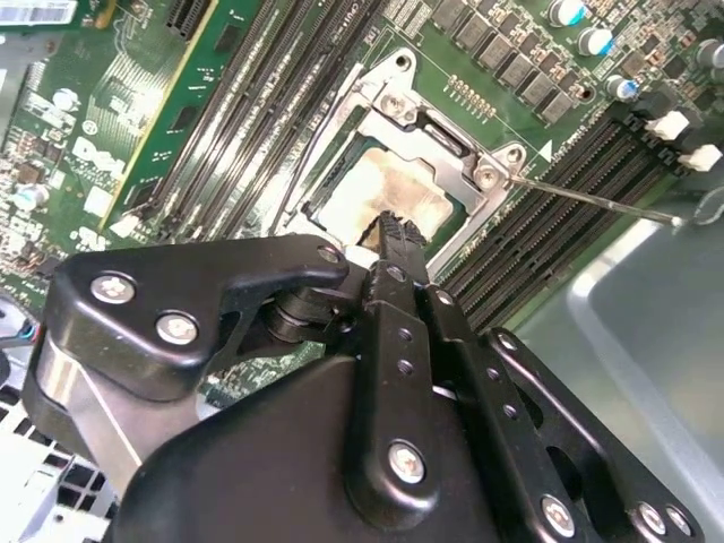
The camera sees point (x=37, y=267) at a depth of 19.9 cm.
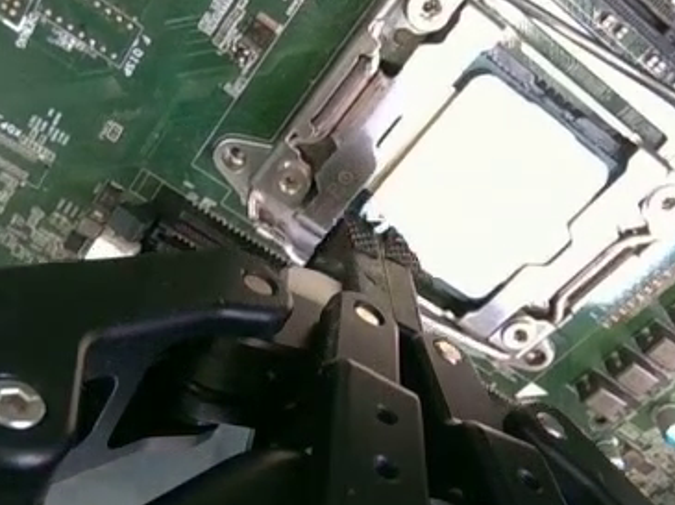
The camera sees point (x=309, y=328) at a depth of 11.8 cm.
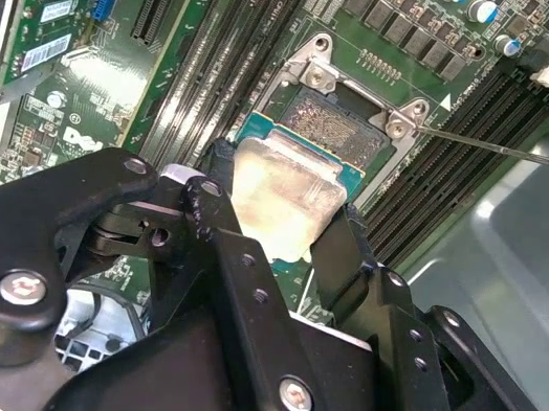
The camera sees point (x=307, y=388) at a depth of 6.4 cm.
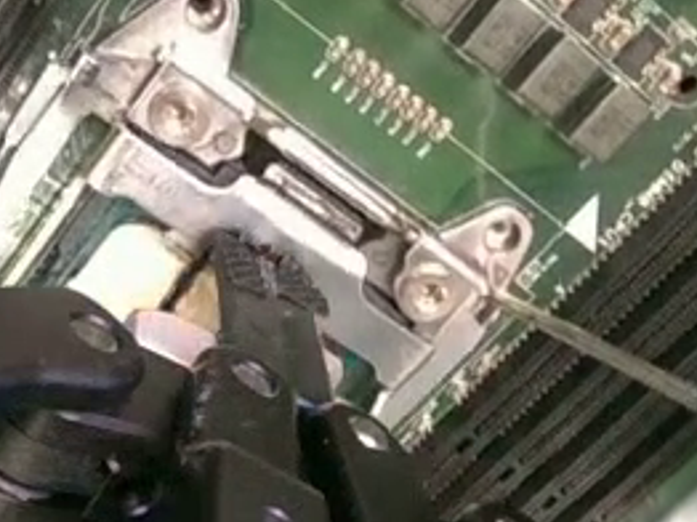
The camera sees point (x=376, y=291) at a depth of 16.3 cm.
